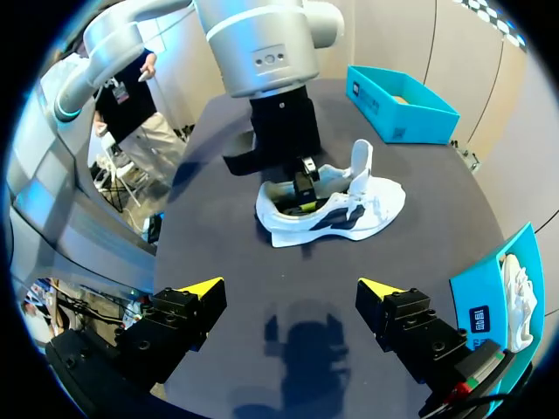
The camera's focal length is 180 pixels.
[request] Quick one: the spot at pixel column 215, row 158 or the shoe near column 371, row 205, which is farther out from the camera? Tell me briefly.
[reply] the spot at pixel column 215, row 158
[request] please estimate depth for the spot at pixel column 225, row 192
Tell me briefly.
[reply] 42.0 centimetres or so.
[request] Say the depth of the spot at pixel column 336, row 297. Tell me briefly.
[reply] Roughly 28.6 centimetres from the viewpoint.
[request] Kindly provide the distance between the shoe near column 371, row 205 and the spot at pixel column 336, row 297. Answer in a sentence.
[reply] My estimate is 17.0 centimetres.
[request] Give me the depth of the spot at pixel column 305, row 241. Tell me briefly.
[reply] Looks like 33.8 centimetres.
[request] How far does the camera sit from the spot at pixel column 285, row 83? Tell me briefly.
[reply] About 12.7 centimetres from the camera.
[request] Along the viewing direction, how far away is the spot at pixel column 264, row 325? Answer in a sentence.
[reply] That's 27.1 centimetres.
